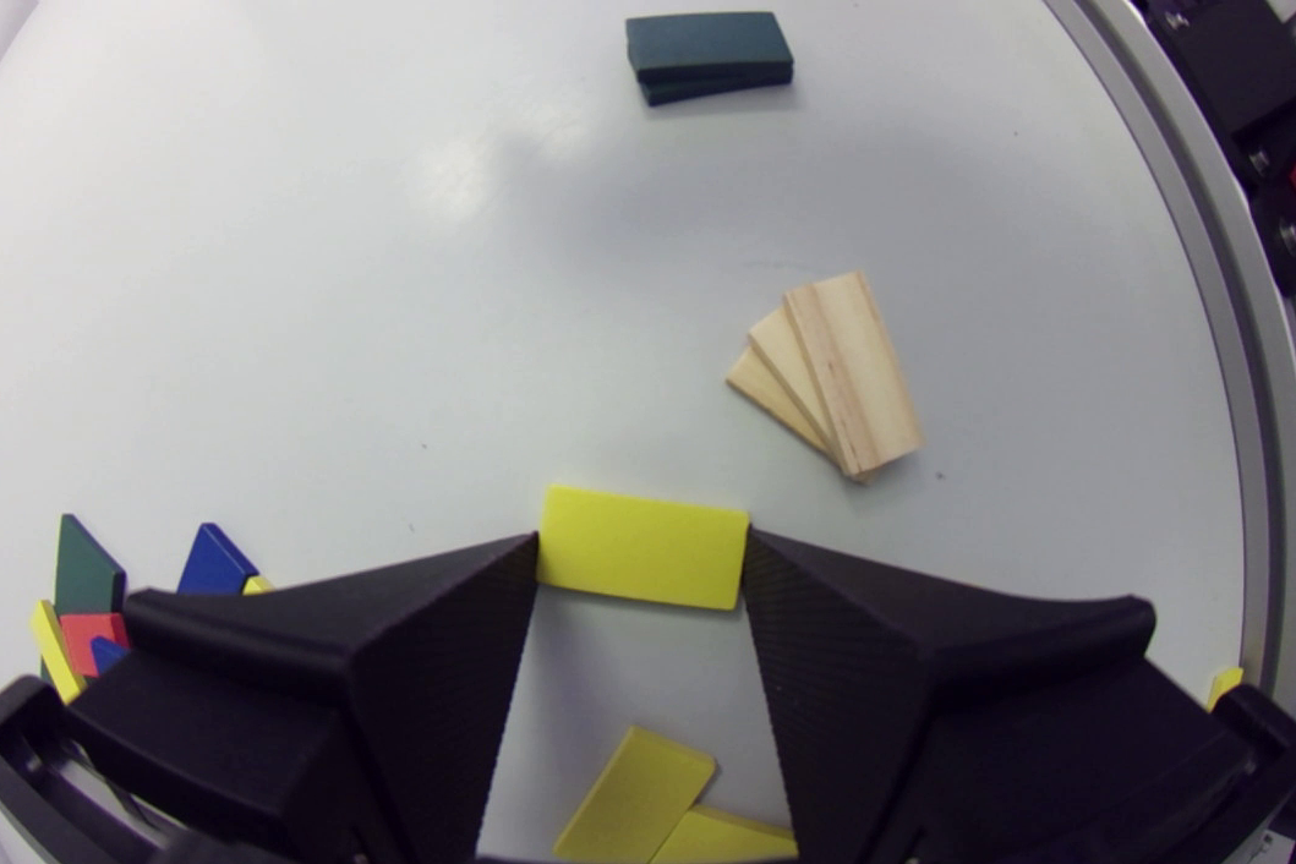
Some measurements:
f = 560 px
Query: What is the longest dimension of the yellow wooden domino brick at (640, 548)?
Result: Estimated 42 millimetres.
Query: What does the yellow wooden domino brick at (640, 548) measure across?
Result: Close to 21 millimetres.
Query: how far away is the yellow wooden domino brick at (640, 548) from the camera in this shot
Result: Close to 111 millimetres.
